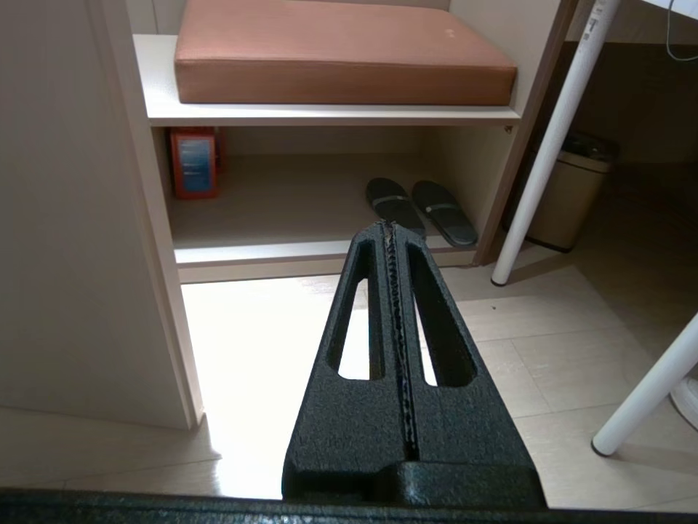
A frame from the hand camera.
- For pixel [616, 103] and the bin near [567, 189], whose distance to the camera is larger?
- Pixel [616, 103] is the farther one.
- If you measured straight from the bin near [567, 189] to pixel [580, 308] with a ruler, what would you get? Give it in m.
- Just about 0.321 m.
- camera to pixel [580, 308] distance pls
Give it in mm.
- About 1209 mm.
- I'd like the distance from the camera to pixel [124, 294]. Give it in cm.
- Pixel [124, 294] sits about 63.6 cm away.
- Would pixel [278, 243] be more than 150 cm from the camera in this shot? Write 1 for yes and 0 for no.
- 0
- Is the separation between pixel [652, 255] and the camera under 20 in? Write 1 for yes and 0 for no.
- 0
